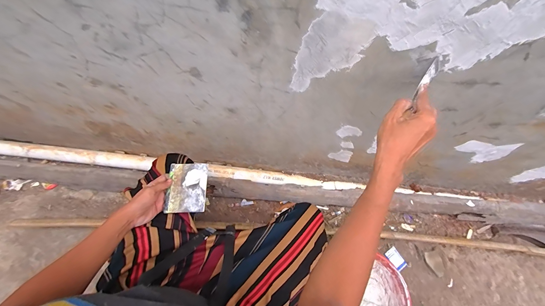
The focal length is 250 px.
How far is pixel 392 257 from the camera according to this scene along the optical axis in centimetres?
81.5

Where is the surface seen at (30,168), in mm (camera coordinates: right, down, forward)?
(-816, 54, 858)

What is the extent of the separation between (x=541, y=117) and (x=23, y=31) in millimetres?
971

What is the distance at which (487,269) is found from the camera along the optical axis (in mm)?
813

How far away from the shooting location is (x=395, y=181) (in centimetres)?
35.6

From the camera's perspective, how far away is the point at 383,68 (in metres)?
0.433

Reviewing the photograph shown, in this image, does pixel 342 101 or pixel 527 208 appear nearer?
pixel 342 101

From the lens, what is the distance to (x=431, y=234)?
84.2 centimetres

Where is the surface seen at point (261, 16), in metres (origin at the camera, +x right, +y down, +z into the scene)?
(-0.016, -0.200, 0.372)

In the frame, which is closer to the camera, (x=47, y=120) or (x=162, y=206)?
(x=162, y=206)

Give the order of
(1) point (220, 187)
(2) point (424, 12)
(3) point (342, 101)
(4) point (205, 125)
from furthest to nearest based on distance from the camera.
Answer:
(1) point (220, 187), (4) point (205, 125), (3) point (342, 101), (2) point (424, 12)

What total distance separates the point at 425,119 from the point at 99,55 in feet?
1.850

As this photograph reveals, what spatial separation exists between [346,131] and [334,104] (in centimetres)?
11.1

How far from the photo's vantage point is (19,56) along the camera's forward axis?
0.499 meters

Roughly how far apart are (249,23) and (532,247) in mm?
1064

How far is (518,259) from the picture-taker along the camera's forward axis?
85.3cm

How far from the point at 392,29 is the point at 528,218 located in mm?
903

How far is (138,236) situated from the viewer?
0.539m

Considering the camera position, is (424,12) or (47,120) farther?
(47,120)

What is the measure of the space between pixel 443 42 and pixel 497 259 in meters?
0.829

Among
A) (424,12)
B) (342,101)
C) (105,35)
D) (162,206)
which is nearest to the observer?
(424,12)

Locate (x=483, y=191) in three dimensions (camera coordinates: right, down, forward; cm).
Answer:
(71.3, 12.9, 86.2)

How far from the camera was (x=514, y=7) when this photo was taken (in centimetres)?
32.7
